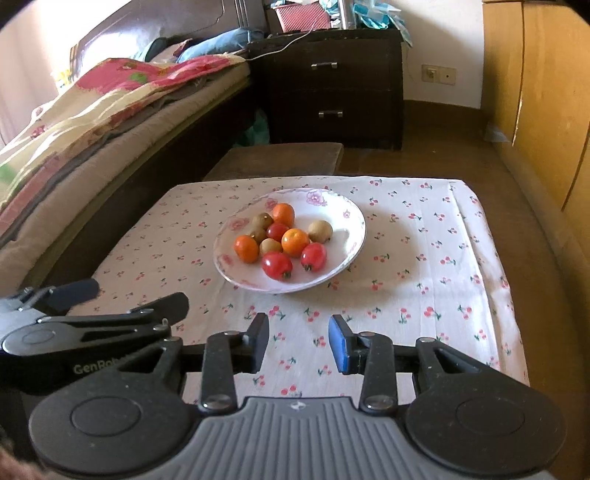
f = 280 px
**Planning a pinch grasp on the round tomato at column 295, row 239: how wide is it?**
0.027 m.

**How much distance lies between the oval tomato at column 275, row 232 and the white floral plate at column 312, row 204, point to point?**
0.079 m.

**How much distance separates the camera from the oval tomato at column 275, row 232?**
0.336 m.

